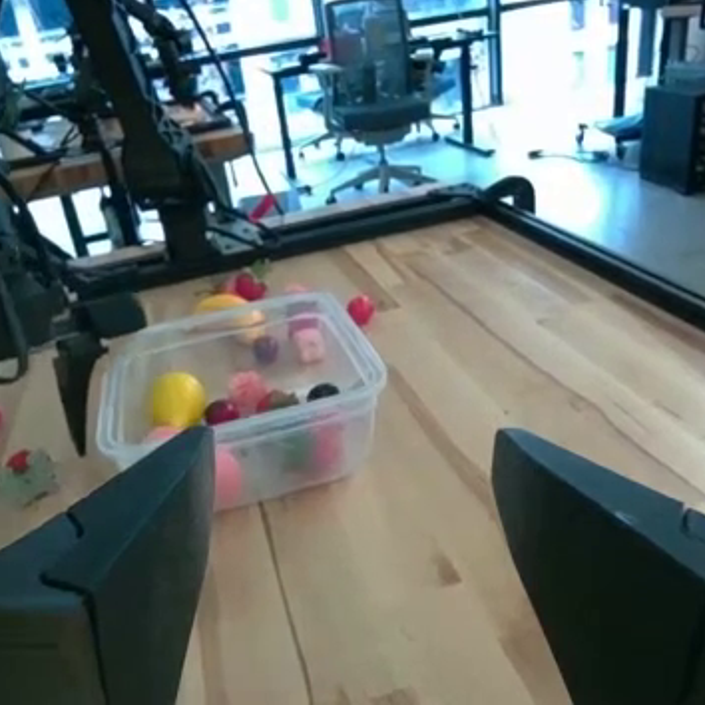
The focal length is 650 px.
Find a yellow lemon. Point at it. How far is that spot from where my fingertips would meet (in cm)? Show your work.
Where the fingertips would meet: at (372, 458), depth ≈ 10.9 cm
Yellow lemon: at (178, 395), depth ≈ 44.3 cm
Ahead = object depth − fingertip depth = 44.3 − 10.9 = 33.4 cm
Right of the fingertips ≈ -10.1 cm
Down from the fingertips ≈ 1.4 cm
Straight-line distance = √(ahead² + right² + down²) = √(33.4² + (-10.1)² + 1.4²) = 34.9 cm
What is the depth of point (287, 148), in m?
3.54
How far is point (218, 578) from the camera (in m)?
0.34
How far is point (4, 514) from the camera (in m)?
0.42
